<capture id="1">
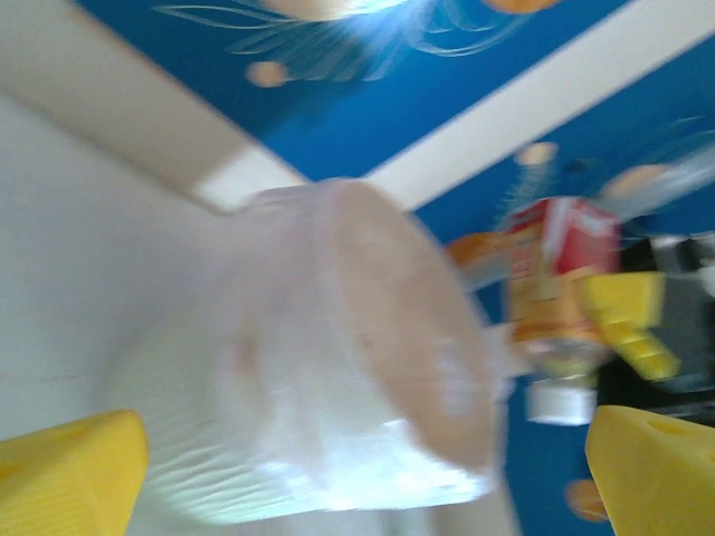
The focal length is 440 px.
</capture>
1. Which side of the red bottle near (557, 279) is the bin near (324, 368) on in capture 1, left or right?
Left.
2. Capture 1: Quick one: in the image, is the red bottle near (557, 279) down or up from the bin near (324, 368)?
Up.
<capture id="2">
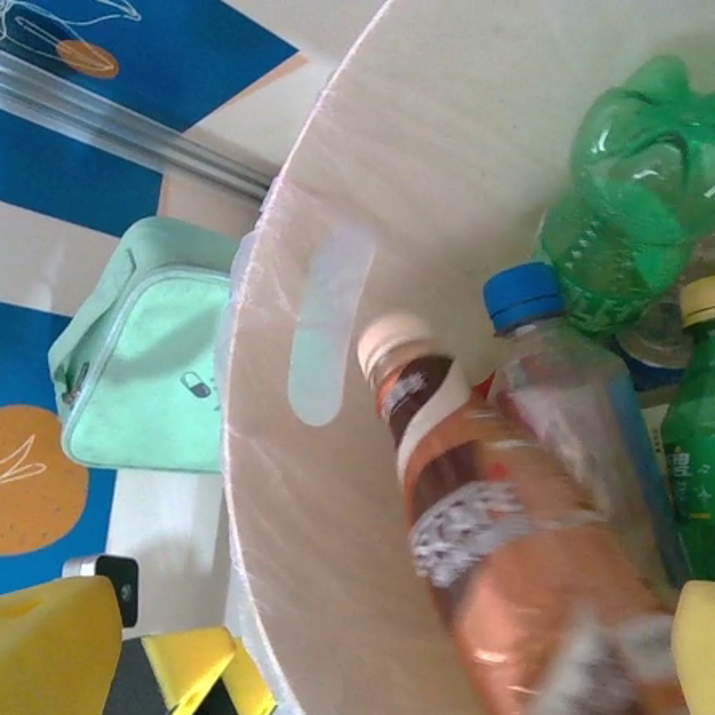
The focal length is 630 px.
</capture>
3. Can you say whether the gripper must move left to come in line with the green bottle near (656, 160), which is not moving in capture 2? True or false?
False.
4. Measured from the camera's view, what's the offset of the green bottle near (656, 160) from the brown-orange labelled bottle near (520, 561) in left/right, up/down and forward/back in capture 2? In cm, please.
5.7 centimeters to the right, 12.3 centimeters up and 4.8 centimeters forward.
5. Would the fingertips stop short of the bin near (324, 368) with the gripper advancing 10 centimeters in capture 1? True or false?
True.
